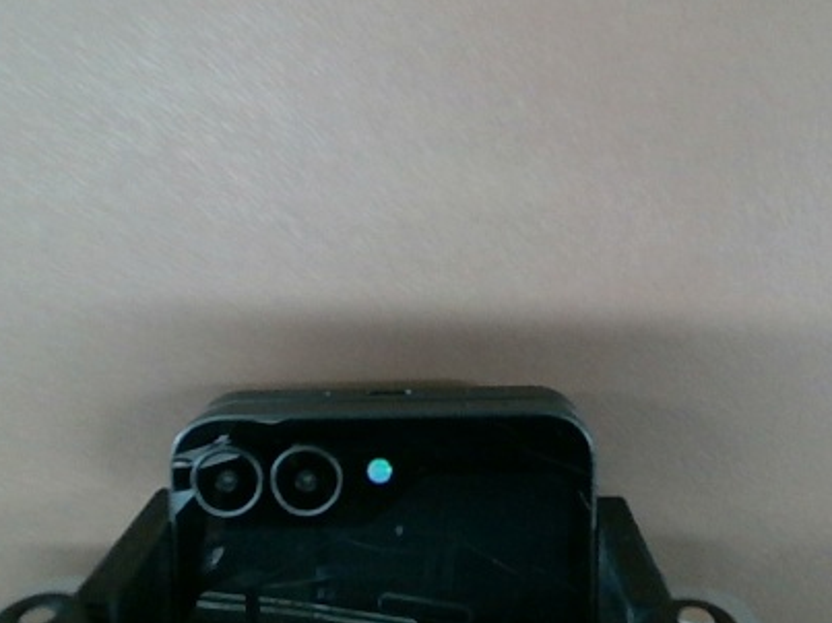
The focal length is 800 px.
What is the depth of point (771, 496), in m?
0.165
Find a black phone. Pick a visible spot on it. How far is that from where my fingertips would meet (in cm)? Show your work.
Where the fingertips would meet: pixel (391, 523), depth ≈ 16.4 cm
Black phone: pixel (387, 543), depth ≈ 13.2 cm
Ahead = object depth - fingertip depth = 13.2 - 16.4 = -3.2 cm
Right of the fingertips ≈ 0.1 cm
Down from the fingertips ≈ -0.9 cm
Total distance = sqrt(ahead^2 + right^2 + down^2) = sqrt((-3.2)^2 + 0.1^2 + (-0.9)^2) = 3.3 cm
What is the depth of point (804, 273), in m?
0.166
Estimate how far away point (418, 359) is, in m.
0.160
